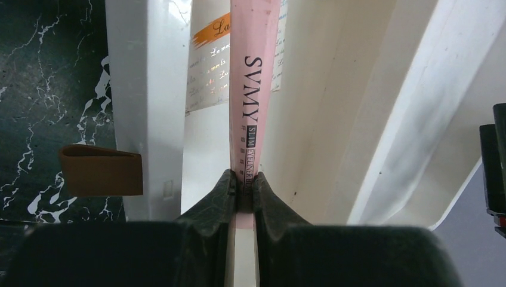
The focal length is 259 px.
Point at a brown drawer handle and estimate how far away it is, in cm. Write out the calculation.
Position in the image: (100, 169)
Edge pixels: (100, 147), (100, 196)
Span in the image = 196 - 147 = 49 px
True span: about 2.1 cm
Depth = focal length * true span / span in the image = 259 * 2.1 / 49 = 11.1 cm
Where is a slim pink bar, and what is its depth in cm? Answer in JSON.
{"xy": [253, 72], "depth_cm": 8.9}
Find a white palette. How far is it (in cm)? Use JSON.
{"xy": [205, 72], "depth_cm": 14.7}
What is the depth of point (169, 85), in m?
0.085
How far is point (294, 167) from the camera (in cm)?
23.9
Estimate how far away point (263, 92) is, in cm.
9.5
